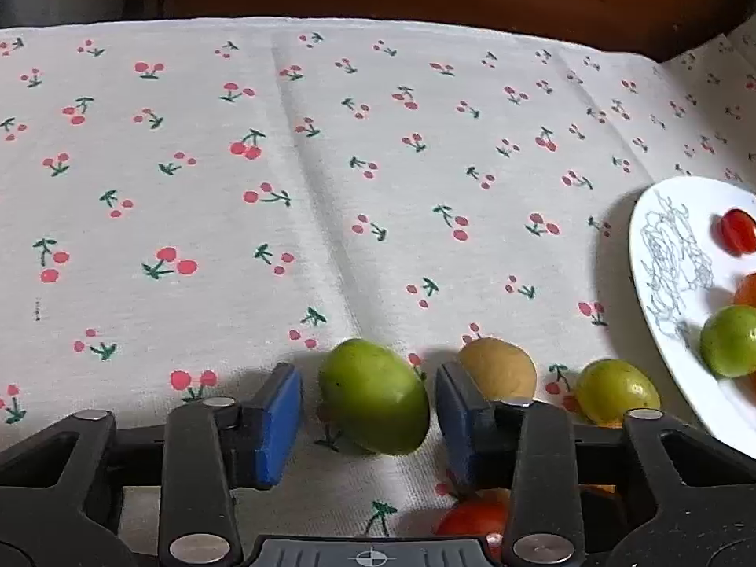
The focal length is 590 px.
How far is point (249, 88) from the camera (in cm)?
25.6
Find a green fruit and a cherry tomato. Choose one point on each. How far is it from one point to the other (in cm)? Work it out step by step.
Green fruit: pixel (373, 393), depth ≈ 14.0 cm
Cherry tomato: pixel (740, 233), depth ≈ 26.4 cm
Gap across the image ≈ 19.6 cm
Depth gap = 26.4 − 14.0 = 12.4 cm
Distance = √(gap across the image² + depth gap²) = √(19.6² + 12.4²) = 23.2 cm
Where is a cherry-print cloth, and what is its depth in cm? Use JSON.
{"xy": [16, 230], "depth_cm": 17.7}
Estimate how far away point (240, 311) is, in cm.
18.3
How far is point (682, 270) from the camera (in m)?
0.244
